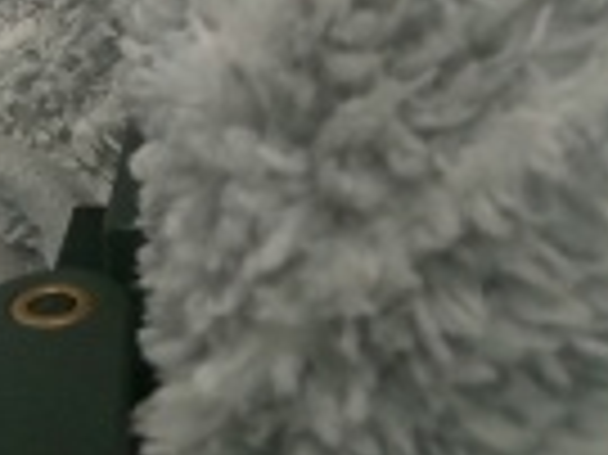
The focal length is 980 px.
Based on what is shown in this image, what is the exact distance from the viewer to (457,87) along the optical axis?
6.6 cm

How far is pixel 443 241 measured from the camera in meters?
0.066

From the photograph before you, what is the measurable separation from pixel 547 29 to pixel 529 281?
0.017 metres

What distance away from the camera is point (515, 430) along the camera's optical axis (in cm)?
6.8

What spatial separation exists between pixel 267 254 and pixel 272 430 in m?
0.012

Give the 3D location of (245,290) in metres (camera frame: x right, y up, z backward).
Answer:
(-0.004, -0.004, -0.067)

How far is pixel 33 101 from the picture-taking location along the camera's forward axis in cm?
10.7

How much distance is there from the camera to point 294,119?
6.7cm

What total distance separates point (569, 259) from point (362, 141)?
1.6 centimetres

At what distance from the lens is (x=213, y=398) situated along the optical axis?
67 millimetres

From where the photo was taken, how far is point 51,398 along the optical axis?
68 mm

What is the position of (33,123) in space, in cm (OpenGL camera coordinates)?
(-3.0, 1.2, -10.7)

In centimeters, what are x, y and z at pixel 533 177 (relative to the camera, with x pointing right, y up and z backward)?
(1.5, 0.3, -6.6)

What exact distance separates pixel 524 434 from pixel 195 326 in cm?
2.4

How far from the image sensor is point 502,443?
0.068 meters

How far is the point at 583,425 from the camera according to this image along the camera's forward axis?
0.069 m

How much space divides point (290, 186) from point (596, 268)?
2.2 centimetres
